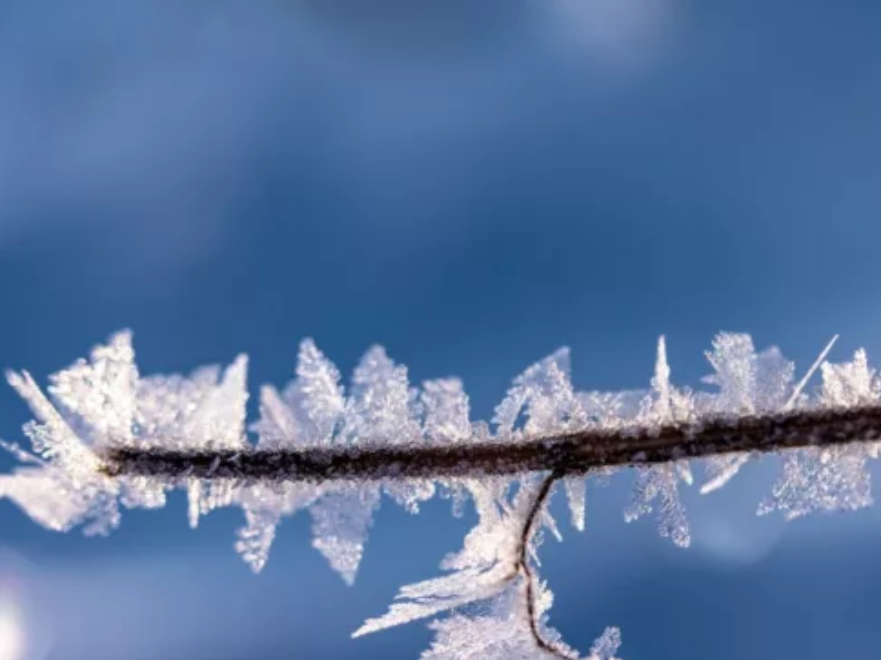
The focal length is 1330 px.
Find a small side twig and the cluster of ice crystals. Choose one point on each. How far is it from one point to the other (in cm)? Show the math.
Small side twig: pixel (532, 577), depth ≈ 8.4 cm
Cluster of ice crystals: pixel (117, 422), depth ≈ 7.9 cm
Offset in the image plane ≈ 2.6 cm
Depth offset = 8.4 - 7.9 = 0.5 cm
Straight-line distance = √(offset in the image plane² + depth offset²) = √(2.6² + 0.5²) = 2.6 cm
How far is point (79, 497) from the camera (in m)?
0.080
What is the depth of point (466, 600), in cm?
8.5
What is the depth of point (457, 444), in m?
0.075
